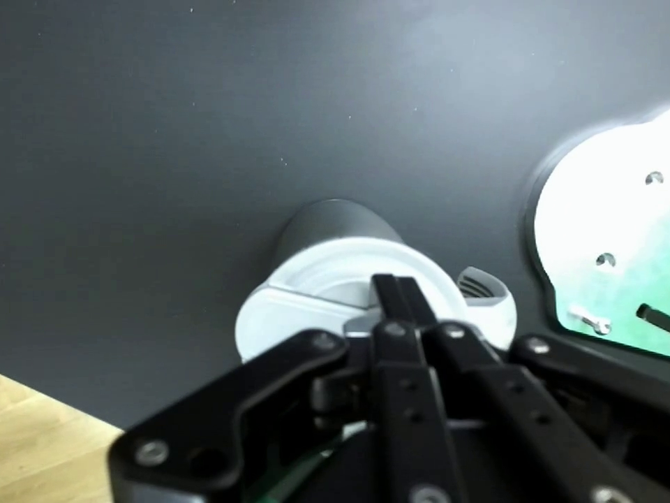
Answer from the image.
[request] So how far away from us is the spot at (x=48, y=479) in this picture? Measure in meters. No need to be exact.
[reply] 1.25 meters
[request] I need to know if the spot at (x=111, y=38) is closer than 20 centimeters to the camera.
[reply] no
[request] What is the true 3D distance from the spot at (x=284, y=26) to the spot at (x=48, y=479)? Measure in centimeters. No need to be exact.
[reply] 133 centimeters
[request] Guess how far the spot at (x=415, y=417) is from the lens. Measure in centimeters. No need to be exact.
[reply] 9 centimeters
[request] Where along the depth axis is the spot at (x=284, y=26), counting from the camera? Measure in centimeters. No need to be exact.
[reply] 39 centimeters
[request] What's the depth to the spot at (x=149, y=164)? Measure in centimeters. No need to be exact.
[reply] 41 centimeters
